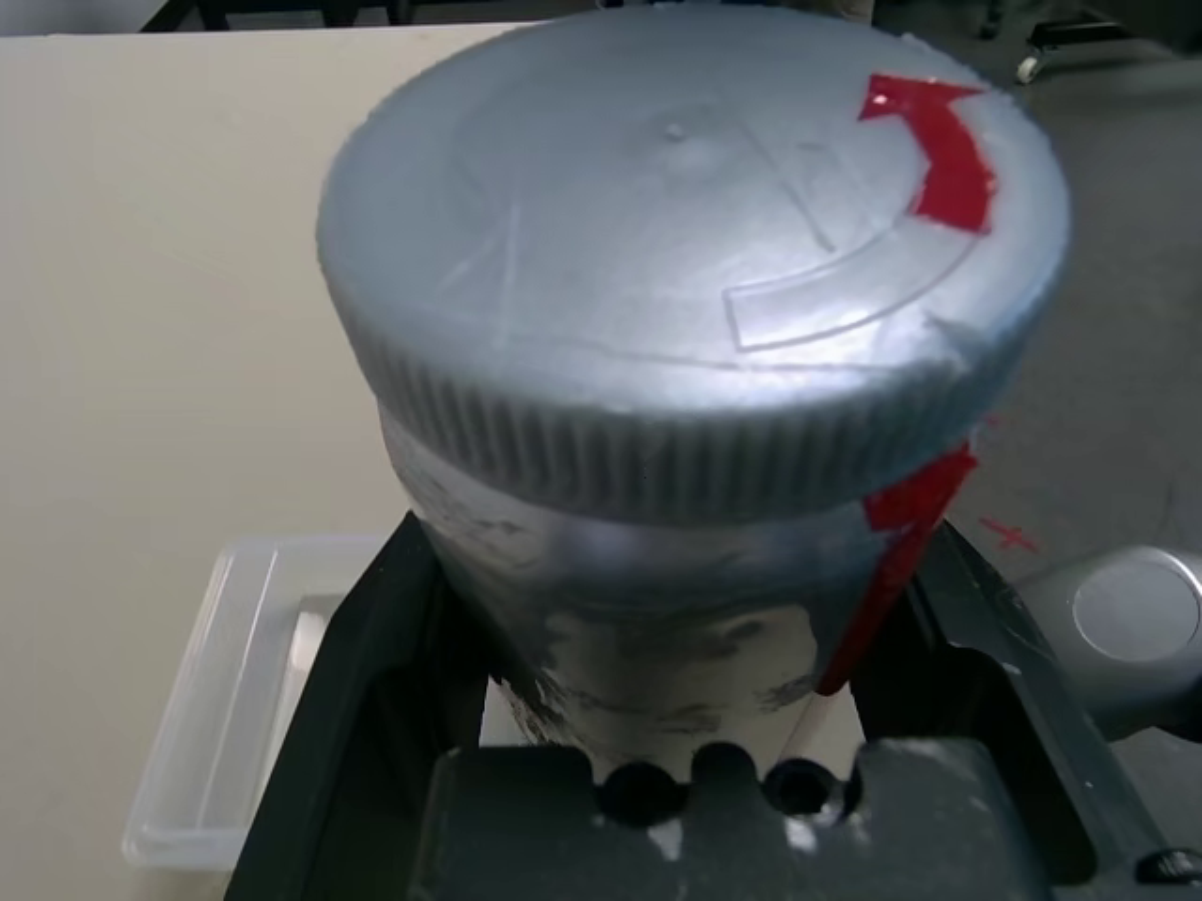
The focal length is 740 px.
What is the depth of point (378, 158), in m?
0.066
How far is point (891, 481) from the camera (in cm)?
6.0
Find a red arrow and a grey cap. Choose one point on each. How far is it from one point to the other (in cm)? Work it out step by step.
Red arrow: pixel (958, 186), depth: about 6.1 cm
Grey cap: pixel (678, 263), depth: about 5.7 cm
Gap in the image plane: about 2.5 cm
Depth gap = 6.1 - 5.7 = 0.4 cm
Total distance = sqrt(gap in the image plane^2 + depth gap^2) = sqrt(2.5^2 + 0.4^2) = 2.5 cm
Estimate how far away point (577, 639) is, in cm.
7.6
